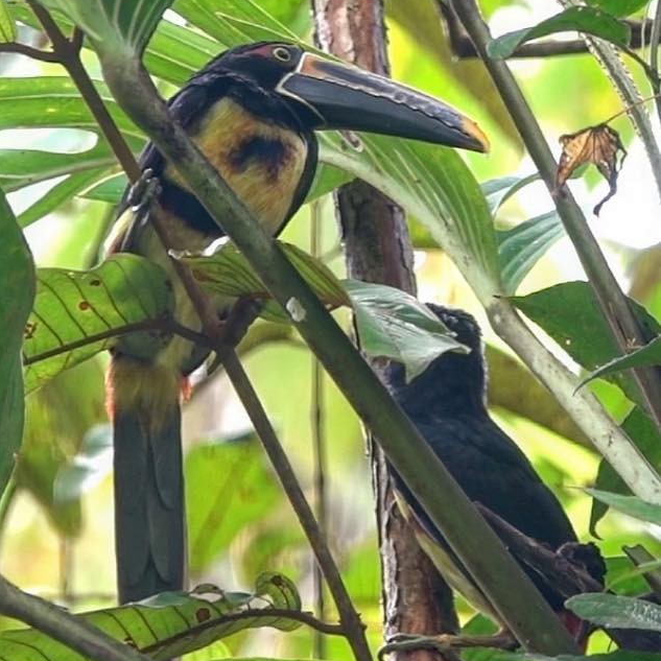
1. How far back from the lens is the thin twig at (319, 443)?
The z-distance from the camera to the thin twig at (319, 443) is 4.4 ft.
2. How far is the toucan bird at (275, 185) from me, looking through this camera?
The toucan bird at (275, 185) sits 4.1 ft from the camera.
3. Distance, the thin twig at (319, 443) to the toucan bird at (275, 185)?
A string stretched from the thin twig at (319, 443) to the toucan bird at (275, 185) would measure 0.6 ft.
